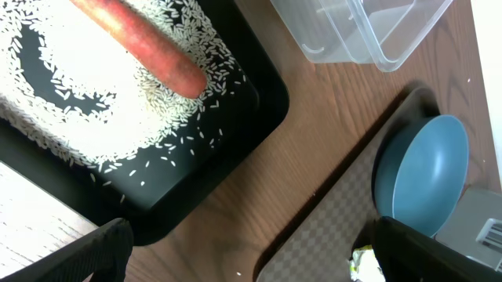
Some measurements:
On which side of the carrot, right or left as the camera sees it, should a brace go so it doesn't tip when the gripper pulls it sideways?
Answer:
Right
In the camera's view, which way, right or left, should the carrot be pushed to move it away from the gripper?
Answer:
Left
